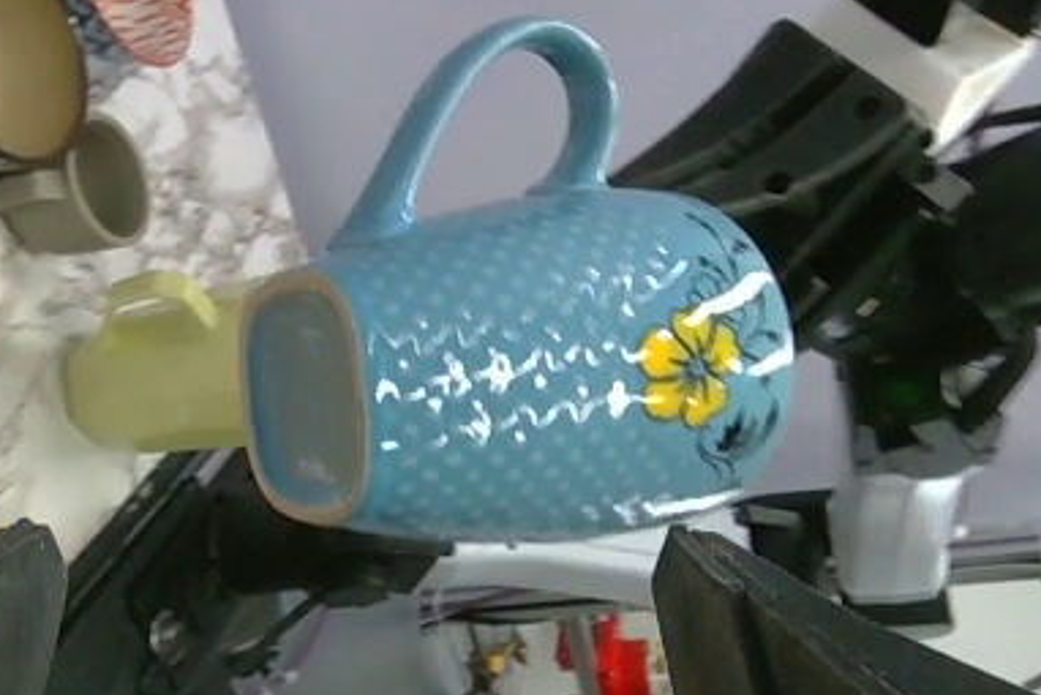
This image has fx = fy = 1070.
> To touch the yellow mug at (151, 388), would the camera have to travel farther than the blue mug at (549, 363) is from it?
Yes.
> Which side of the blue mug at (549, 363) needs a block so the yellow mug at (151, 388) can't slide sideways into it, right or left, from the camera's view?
Left.
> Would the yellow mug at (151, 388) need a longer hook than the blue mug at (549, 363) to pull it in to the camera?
Yes.
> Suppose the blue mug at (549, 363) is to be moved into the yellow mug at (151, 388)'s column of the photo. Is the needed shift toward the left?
Yes.
